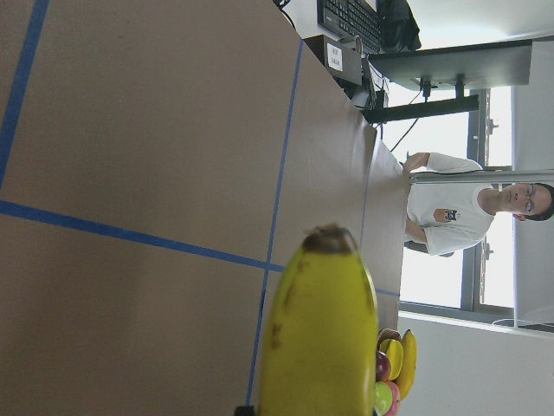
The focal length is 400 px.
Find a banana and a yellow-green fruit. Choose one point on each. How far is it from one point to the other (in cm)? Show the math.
Banana: pixel (404, 380), depth ~ 103.3 cm
Yellow-green fruit: pixel (393, 348), depth ~ 101.8 cm
Offset across the image ~ 9.4 cm
Depth offset = 103.3 - 101.8 = 1.5 cm
Distance = sqrt(offset across the image**2 + depth offset**2) = sqrt(9.4**2 + 1.5**2) = 9.5 cm
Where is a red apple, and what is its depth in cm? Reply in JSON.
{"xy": [385, 364], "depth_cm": 95.1}
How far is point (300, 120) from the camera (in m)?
0.70
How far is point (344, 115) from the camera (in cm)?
86.1
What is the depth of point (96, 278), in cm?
37.5
